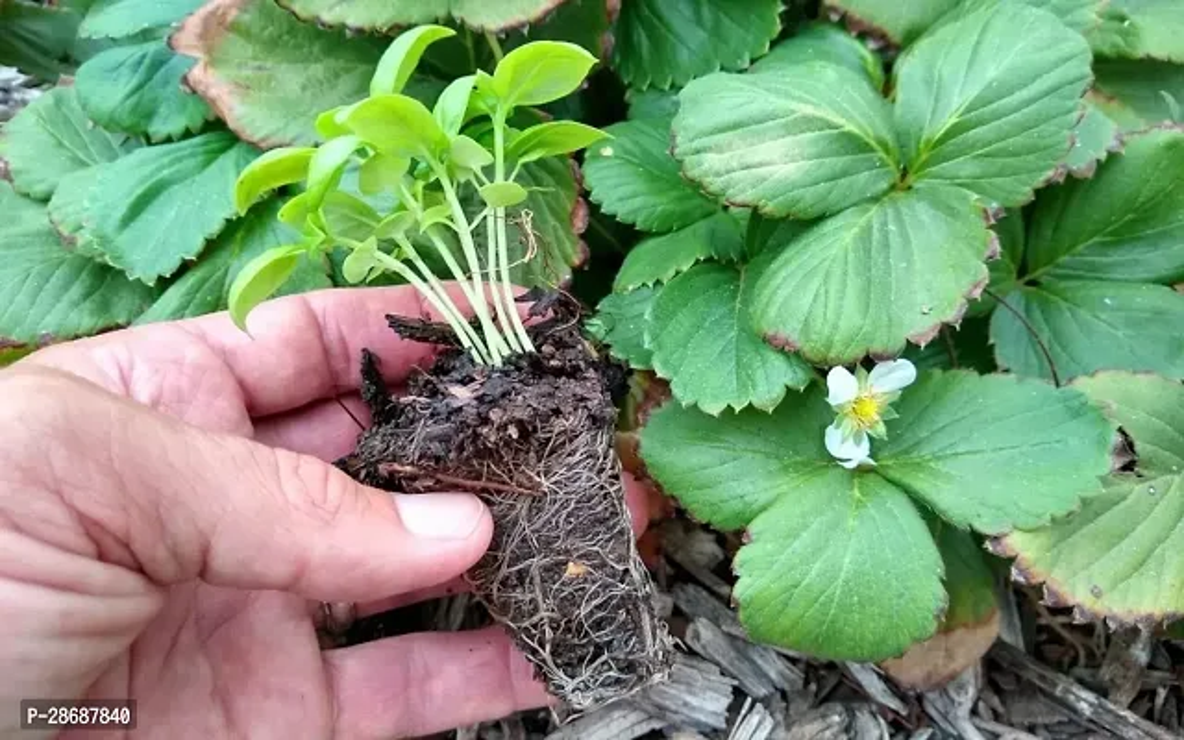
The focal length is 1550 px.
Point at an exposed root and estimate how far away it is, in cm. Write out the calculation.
Position in the image: (533, 507)
Edges: (448, 352), (637, 689)
Size in the image = sqrt((637 - 448)^2 + (689 - 352)^2) = 386 px
Actual size: about 7.3 cm
Depth = focal length * actual size / size in the image = 1550 * 7.3 / 386 = 29.3 cm
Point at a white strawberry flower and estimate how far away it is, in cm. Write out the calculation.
Position in the image: (863, 407)
Edges: (837, 457), (894, 359)
Size in the image = sqrt((894 - 837)^2 + (457 - 359)^2) = 113 px
Actual size: about 2.2 cm
Depth = focal length * actual size / size in the image = 1550 * 2.2 / 113 = 30.2 cm
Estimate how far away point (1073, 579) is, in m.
0.293
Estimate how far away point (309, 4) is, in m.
0.326
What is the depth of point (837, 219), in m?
0.305
